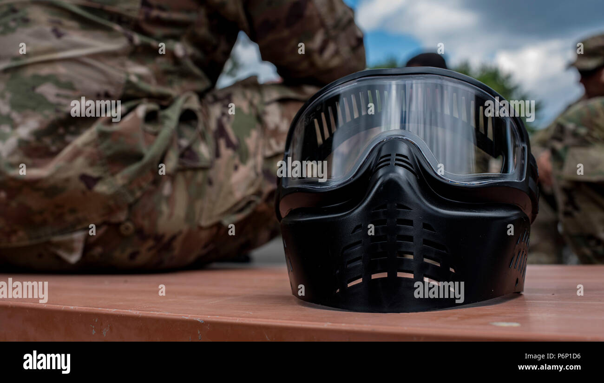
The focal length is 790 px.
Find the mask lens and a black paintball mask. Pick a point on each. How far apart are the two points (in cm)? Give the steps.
Mask lens: pixel (414, 118), depth ≈ 57.2 cm
Black paintball mask: pixel (406, 193), depth ≈ 53.8 cm
Difference in the image plane ≈ 5.5 cm
Depth difference = 57.2 - 53.8 = 3.4 cm
Straight-line distance = √(difference in the image plane² + depth difference²) = √(5.5² + 3.4²) = 6.5 cm
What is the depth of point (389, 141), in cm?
55.8
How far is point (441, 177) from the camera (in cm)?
55.0
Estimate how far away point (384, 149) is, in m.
0.556
